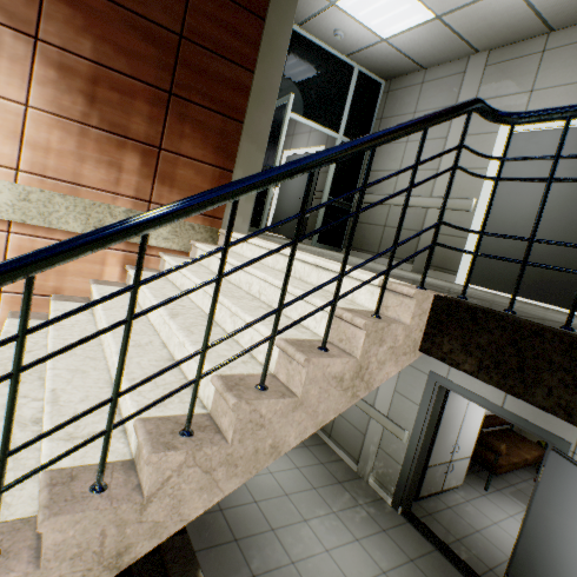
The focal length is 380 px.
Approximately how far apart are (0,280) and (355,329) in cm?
128

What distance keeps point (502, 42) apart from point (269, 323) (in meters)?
5.49

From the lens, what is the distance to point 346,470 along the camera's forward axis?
6.34 metres

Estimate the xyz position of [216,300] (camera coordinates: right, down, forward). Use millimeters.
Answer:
(-256, 44, 1372)

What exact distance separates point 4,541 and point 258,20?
14.0 feet

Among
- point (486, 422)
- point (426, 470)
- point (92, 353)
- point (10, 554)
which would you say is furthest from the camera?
point (486, 422)

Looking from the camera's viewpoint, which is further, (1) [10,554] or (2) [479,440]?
(2) [479,440]

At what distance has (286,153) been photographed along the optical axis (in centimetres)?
974

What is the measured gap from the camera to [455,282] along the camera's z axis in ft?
17.0

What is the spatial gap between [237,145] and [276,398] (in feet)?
10.2

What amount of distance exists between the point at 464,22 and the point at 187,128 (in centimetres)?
392

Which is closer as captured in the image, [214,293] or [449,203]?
[214,293]

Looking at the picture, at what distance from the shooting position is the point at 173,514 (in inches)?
54.8

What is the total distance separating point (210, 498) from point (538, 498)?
4151mm

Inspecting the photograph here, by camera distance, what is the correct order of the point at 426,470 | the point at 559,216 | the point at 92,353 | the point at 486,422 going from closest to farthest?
the point at 92,353
the point at 559,216
the point at 426,470
the point at 486,422

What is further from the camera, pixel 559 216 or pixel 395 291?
pixel 559 216

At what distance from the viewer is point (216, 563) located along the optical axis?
415 centimetres

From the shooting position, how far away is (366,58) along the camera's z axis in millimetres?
6265

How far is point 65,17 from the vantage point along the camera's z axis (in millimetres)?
3012

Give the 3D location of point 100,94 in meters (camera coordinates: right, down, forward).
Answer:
(-1.57, -1.63, 3.24)

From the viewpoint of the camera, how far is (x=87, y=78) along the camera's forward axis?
3.17 m

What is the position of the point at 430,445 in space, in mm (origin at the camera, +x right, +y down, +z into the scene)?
(2214, 2437, 5753)

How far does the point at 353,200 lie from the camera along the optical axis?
23.7ft
